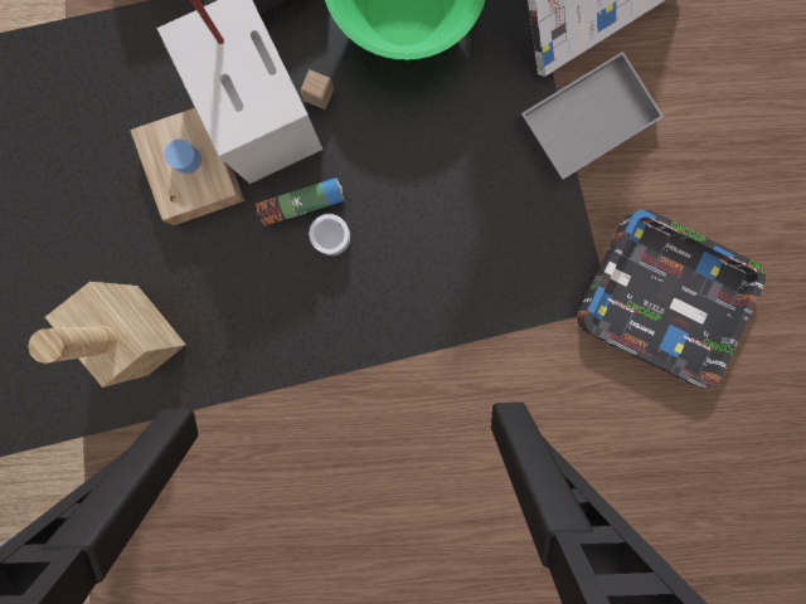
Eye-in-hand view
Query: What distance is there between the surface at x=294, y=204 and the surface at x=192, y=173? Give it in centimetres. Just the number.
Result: 8
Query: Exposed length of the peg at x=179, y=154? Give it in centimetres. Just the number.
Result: 1
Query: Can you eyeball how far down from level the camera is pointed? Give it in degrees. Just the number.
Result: 88
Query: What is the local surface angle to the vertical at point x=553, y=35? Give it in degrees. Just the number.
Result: 45
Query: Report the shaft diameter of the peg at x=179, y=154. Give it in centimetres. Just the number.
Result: 2
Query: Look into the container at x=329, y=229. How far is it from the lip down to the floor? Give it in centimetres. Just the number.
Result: 1
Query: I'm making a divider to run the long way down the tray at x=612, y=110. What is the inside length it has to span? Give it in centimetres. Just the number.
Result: 9
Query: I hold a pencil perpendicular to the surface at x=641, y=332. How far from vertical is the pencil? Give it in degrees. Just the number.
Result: 0
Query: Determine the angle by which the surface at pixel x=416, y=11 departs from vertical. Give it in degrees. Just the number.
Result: 90
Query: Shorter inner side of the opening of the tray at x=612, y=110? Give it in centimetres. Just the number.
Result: 6
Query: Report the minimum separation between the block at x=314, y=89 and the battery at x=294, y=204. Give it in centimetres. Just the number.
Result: 6
